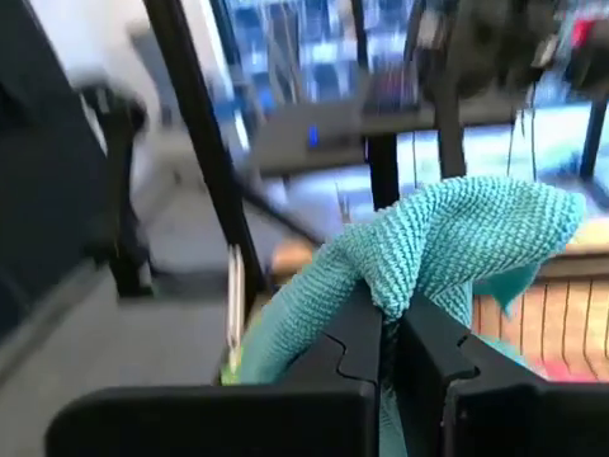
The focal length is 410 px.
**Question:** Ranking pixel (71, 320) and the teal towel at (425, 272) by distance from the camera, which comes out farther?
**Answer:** pixel (71, 320)

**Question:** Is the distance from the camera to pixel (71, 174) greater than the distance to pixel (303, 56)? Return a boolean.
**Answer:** false

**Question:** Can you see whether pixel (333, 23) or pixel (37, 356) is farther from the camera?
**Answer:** pixel (333, 23)

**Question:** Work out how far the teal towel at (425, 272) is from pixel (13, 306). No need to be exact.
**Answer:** 2.6 m

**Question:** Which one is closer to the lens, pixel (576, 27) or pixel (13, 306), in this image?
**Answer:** pixel (576, 27)

